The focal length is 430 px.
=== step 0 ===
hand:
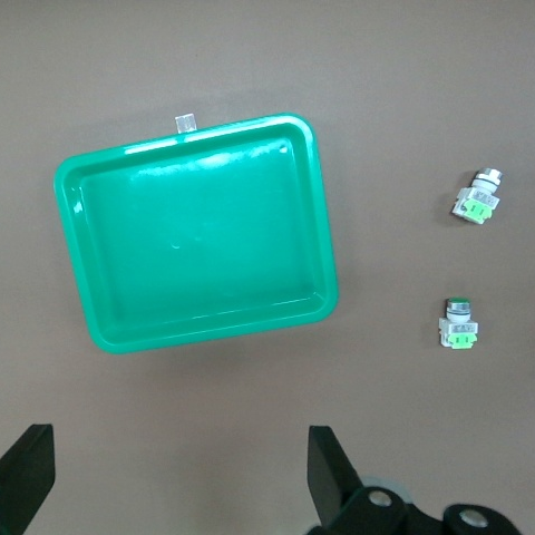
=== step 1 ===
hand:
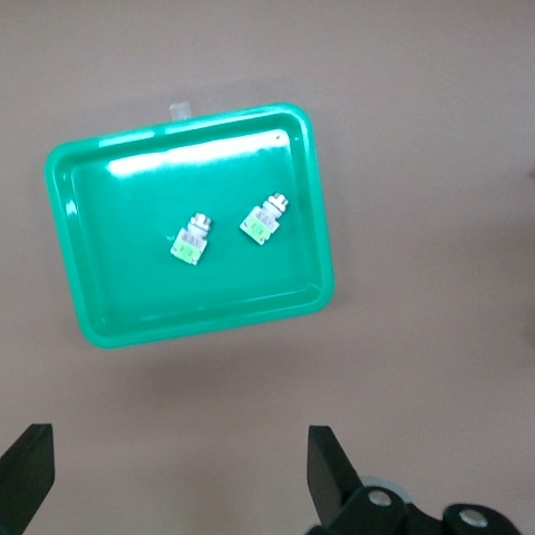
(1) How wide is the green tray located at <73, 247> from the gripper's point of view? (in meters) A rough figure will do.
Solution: 0.33 m
